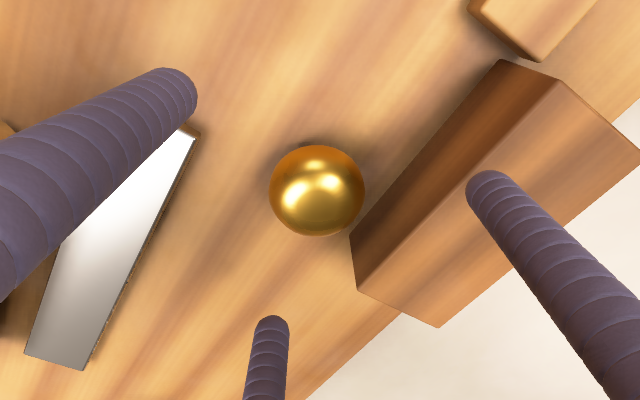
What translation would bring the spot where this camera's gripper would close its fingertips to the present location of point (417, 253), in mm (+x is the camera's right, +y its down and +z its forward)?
(51, 21, 30)

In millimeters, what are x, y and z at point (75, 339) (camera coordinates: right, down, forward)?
(-185, 105, 261)

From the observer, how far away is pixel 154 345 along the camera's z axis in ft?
0.923

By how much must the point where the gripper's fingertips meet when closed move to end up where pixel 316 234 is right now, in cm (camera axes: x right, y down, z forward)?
(0.1, 1.3, 4.5)

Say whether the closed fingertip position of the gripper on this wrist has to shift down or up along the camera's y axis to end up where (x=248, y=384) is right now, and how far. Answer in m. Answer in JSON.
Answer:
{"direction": "down", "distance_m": 0.068}

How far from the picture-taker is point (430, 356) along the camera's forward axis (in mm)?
336

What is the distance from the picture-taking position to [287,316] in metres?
0.266

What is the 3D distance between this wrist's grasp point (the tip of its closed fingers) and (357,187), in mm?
42

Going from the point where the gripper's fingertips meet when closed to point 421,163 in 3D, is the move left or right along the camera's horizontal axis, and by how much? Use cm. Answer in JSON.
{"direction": "right", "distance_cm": 5.8}

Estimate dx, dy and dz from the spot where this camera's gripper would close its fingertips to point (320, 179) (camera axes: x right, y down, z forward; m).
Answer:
(0.003, -0.015, 0.027)

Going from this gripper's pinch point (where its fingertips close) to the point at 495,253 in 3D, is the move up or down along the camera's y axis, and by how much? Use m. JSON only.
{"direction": "down", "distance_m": 0.021}

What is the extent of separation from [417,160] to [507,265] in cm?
7.1

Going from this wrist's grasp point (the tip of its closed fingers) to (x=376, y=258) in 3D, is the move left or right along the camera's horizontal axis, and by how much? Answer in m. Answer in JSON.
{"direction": "right", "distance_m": 0.032}

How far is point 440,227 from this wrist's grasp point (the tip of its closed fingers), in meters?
0.064

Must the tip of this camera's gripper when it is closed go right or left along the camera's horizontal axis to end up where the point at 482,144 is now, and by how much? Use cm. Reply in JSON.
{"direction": "right", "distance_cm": 7.3}

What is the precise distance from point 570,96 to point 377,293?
0.122 metres

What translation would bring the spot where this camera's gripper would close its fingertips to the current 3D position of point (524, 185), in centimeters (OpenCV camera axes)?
(9.2, -1.2, 1.0)

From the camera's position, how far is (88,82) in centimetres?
17.4

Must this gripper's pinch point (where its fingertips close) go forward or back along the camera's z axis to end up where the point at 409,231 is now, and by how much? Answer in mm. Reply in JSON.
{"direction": "forward", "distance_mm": 25}

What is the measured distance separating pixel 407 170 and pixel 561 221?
77 mm
